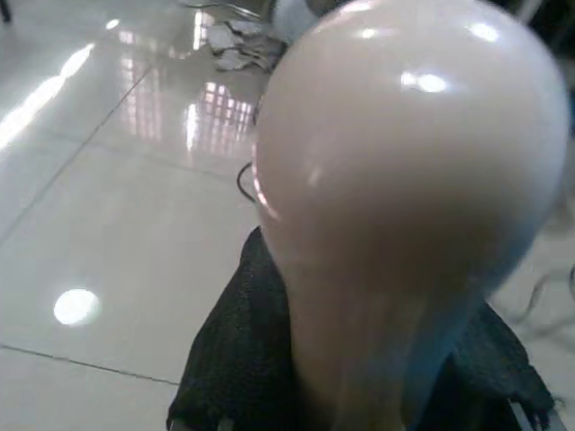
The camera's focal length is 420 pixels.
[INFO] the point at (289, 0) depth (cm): 105.8
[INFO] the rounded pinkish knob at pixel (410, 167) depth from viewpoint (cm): 5.4
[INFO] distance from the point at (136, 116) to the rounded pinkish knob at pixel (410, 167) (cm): 117.8
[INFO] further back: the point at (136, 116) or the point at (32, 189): point at (136, 116)
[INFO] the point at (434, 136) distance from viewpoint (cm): 5.3
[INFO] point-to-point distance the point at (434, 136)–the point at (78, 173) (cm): 102.7
